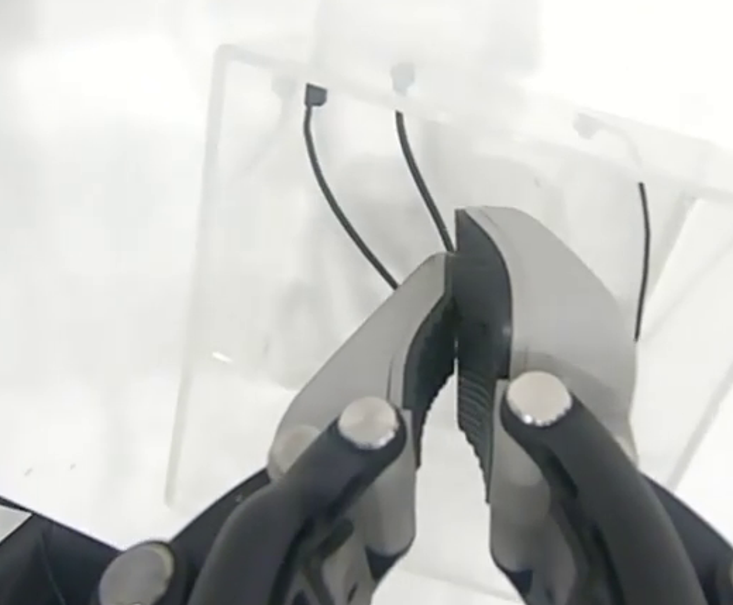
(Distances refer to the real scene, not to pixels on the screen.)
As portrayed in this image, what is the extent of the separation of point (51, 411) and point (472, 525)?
122mm

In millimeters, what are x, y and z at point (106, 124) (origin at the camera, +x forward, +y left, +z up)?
(148, 57, 41)

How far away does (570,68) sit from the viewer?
119mm

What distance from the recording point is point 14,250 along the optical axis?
170mm

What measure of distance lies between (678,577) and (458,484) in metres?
0.11

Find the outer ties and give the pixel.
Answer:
(329,193)

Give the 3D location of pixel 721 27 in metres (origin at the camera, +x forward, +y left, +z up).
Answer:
(0.109, -0.070, 0.054)

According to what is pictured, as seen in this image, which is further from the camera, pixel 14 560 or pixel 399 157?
pixel 14 560

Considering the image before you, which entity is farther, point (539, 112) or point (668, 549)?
point (539, 112)

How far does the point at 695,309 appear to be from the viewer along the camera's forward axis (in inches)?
5.37

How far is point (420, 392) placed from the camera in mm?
97

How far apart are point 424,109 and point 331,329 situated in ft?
0.20

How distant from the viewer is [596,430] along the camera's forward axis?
3.07 inches

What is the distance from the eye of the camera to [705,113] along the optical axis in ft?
0.38

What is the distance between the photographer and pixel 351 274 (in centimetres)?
15.2

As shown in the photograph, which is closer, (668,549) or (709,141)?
(668,549)

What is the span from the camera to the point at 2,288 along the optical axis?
6.95 inches

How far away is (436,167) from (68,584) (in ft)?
2.62
